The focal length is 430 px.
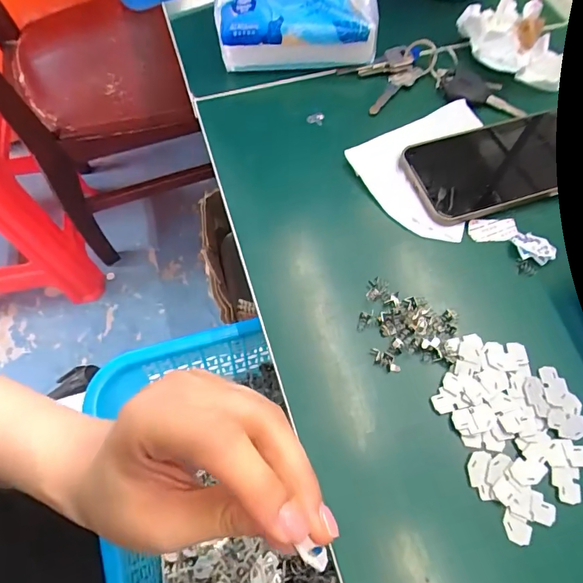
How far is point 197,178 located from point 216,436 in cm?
90.0

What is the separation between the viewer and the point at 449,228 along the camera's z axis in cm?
33.4

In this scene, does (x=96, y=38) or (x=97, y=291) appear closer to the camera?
(x=96, y=38)

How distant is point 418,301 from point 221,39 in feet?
0.93

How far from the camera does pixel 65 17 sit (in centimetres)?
88.4

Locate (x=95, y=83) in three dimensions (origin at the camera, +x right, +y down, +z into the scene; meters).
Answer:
(-0.377, -0.399, 0.826)

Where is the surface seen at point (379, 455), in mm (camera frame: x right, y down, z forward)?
(54, 101, 265)

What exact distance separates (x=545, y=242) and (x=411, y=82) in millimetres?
198

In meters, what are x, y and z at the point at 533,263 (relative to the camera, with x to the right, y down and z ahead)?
(0.182, -0.021, 0.324)

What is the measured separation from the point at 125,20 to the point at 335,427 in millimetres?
937

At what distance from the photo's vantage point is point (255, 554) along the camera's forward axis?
34.6 cm

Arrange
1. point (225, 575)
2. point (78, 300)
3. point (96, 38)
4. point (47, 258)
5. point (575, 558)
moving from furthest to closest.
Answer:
point (78, 300), point (47, 258), point (96, 38), point (225, 575), point (575, 558)

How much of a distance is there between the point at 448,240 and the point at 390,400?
135mm

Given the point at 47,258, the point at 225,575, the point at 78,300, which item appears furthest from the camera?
the point at 78,300

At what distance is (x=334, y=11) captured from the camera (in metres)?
0.38

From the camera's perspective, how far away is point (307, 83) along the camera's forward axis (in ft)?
1.34

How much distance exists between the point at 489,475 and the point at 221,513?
175mm

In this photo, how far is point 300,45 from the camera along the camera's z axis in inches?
15.23

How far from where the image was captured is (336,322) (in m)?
0.30

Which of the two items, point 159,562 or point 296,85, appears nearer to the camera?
point 159,562

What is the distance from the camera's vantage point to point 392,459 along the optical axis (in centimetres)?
26.4

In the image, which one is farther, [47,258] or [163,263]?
[163,263]

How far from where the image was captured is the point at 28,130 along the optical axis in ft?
2.37
